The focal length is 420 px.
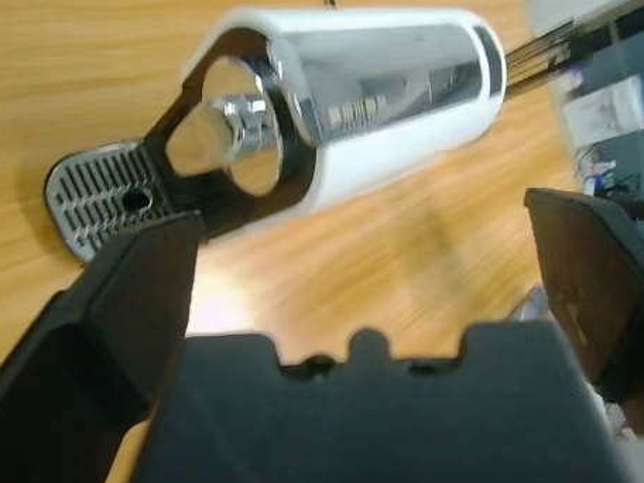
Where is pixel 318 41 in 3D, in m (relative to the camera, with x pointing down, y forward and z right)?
(-0.092, 0.194, -0.001)

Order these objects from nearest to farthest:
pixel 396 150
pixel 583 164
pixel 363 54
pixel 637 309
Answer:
1. pixel 637 309
2. pixel 363 54
3. pixel 396 150
4. pixel 583 164

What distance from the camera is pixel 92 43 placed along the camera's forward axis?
0.343m

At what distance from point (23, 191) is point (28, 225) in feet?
0.078

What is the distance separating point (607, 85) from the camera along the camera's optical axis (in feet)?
6.899

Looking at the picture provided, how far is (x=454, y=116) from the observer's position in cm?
25.6

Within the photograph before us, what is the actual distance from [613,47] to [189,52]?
248.5 cm

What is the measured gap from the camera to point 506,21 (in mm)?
802

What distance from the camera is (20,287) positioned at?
29.3 centimetres

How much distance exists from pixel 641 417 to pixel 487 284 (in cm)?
60.1

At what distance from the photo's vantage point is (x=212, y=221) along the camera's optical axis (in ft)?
0.992

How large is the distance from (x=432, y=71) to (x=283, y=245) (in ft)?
0.767

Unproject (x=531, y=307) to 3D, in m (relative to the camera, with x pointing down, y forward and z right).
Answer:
(0.112, 0.687, 0.356)

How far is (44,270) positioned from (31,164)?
2.93 inches

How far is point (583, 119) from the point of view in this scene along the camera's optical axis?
2017 millimetres

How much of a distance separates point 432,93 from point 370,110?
0.056m

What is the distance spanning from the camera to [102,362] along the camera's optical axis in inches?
3.19

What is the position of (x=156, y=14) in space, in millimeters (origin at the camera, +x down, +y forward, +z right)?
(-197, 377, -144)

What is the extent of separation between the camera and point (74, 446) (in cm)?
7.7

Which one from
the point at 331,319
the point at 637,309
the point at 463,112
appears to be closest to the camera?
the point at 637,309

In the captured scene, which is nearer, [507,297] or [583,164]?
[507,297]

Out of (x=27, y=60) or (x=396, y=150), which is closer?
(x=396, y=150)

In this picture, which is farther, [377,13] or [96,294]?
[377,13]
